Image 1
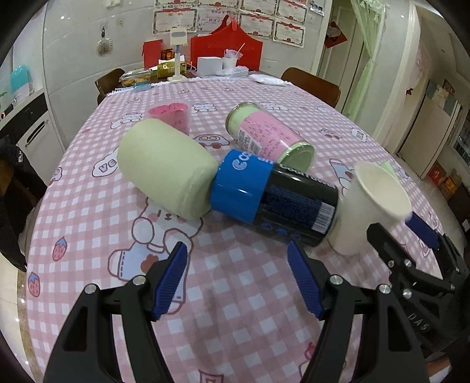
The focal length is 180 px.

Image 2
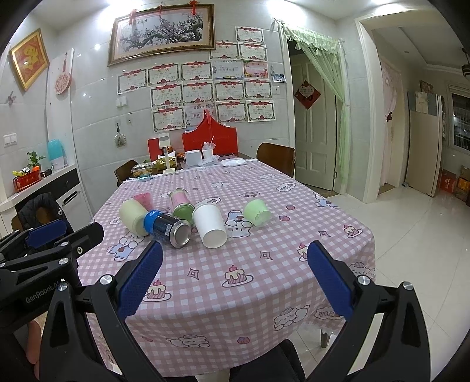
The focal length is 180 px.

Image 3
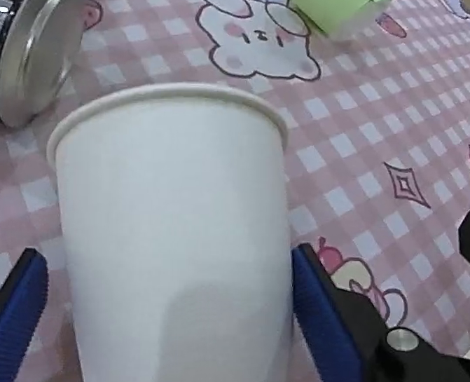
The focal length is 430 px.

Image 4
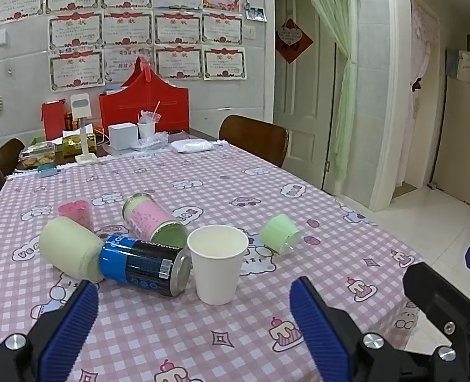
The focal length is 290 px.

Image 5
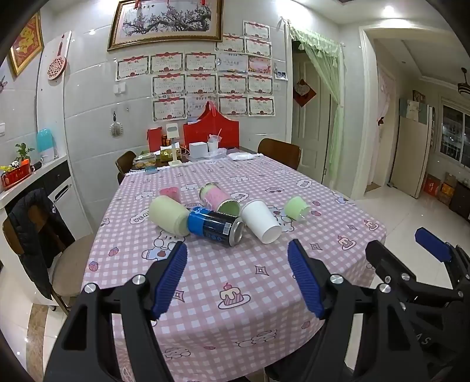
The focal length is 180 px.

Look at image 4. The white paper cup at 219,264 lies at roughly 12.6 inches from the camera.
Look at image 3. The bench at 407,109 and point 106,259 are 8.6 inches apart.
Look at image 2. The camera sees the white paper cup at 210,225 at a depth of 14.4 inches.
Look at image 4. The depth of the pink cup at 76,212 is 16.9 inches.
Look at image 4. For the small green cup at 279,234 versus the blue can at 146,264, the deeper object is the small green cup.
